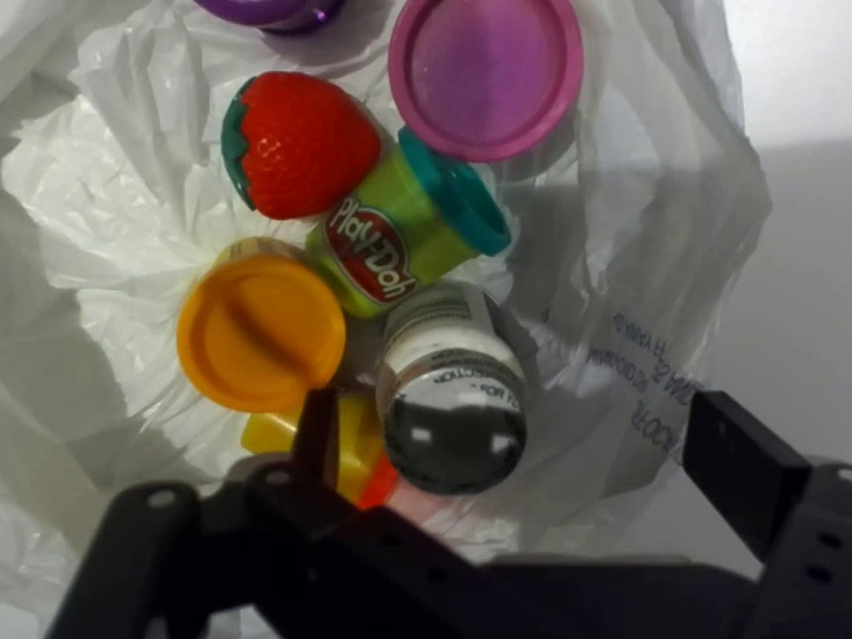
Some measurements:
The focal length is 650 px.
Question: If we moved the orange-lidded cup instead of the camera, which way sideways would it need to go to be horizontally centred in the photo?
A. right B. left
Answer: A

Question: Using the green tub at (394, 232) as the anchor, say whether the orange-lidded cup is right or left of it in the image.
A. left B. right
Answer: A

Question: With the red strawberry at (305, 146) as the goal, is the required motion of the dark-lidded jar to the left or to the right in the image?
A. right B. left
Answer: B

Question: Is the red strawberry at (305, 146) narrow enough to fit between the fingers when they open to 1 inch?
A. Yes B. No
Answer: B

Question: In this image, would the red strawberry at (305, 146) be right or left of the pink-lidded tub at (487, 74)?
A. right B. left
Answer: B

Question: With the orange-lidded cup as the fixed target, is the green tub at (394, 232) moved down or up in the image?
A. up B. down
Answer: B

Question: Which way, up or down in the image, would the red strawberry at (305, 146) have to slide to end up at the dark-lidded jar?
A. down B. up
Answer: A

Question: In the image, to move the orange-lidded cup to the pink-lidded tub at (487, 74), is the direction down or up?
A. down B. up
Answer: B

